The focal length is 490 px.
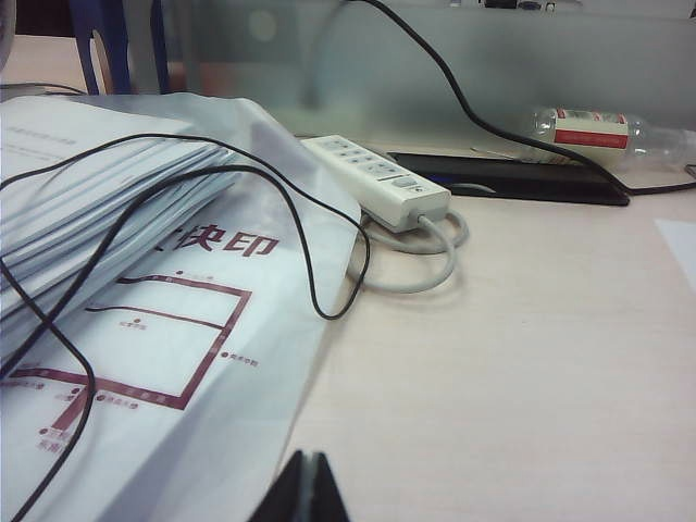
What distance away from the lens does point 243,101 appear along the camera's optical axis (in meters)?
0.478

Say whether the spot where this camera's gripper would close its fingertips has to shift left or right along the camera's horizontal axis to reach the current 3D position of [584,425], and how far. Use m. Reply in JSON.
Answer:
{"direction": "right", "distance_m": 0.136}

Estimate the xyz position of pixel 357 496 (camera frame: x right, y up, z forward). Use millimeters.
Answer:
(0, -112, 237)

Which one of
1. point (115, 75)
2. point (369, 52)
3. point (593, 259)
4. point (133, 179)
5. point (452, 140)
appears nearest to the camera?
point (133, 179)

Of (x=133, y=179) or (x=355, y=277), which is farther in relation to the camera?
(x=355, y=277)

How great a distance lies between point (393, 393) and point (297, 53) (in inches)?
18.39

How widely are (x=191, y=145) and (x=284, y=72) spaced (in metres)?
0.282

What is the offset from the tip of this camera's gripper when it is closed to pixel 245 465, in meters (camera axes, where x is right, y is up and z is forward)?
(-0.046, -0.062, 0.148)

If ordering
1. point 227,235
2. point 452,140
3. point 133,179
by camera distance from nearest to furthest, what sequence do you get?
point 133,179 → point 227,235 → point 452,140

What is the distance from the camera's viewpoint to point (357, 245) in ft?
1.394

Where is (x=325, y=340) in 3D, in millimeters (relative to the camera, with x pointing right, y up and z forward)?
(-21, -52, 327)

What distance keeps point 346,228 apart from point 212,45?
36.7 cm

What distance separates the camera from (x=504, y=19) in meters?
0.564

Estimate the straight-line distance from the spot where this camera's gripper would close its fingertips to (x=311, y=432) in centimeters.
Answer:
18.1

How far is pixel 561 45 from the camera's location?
1.884 ft

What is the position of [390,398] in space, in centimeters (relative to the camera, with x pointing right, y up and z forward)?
(2.0, -8.0, 28.8)

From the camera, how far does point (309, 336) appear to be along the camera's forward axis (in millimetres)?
310

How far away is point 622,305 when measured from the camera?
373 millimetres

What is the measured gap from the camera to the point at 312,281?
334 millimetres

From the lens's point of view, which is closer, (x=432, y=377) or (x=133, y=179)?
(x=432, y=377)

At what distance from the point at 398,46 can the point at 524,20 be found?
14.4 centimetres

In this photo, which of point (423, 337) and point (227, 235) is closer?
point (423, 337)

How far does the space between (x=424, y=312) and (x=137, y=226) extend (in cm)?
20.5

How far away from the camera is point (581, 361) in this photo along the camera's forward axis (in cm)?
32.1

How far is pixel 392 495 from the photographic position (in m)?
0.238

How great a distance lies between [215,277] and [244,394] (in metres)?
0.095

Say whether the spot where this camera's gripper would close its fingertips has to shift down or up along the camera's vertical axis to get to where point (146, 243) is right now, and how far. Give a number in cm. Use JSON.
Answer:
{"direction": "up", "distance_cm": 5.1}
